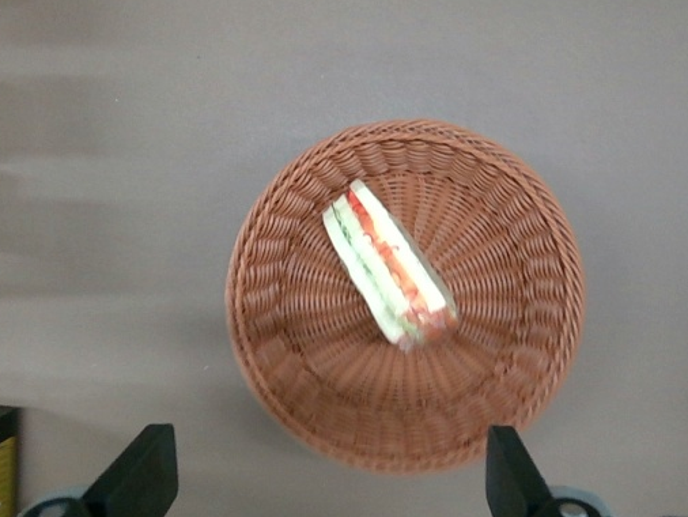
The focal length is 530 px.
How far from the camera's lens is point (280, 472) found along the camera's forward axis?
1.648 feet

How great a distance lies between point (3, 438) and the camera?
0.483 m

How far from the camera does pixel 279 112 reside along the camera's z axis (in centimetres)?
48.0

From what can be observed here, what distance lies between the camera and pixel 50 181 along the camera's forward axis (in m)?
0.493

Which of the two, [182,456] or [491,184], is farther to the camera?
[182,456]

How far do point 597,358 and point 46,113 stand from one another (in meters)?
0.553

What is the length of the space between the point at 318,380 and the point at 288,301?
77mm

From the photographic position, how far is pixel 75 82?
0.486 meters

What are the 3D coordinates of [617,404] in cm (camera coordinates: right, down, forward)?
(26.0, 13.9, 48.3)

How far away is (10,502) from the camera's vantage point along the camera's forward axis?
49.5 centimetres

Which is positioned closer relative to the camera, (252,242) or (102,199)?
(252,242)

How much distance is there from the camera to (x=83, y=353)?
19.79 inches

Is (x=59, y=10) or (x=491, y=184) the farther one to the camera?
(x=59, y=10)

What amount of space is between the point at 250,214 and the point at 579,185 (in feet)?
0.969

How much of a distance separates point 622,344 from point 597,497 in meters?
0.150

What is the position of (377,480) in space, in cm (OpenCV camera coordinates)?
(3.2, 21.2, 49.9)

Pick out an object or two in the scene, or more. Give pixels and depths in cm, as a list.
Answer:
- basket (278, 338): 47.1 cm
- sandwich (390, 264): 38.2 cm

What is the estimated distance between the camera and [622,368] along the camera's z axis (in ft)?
1.577
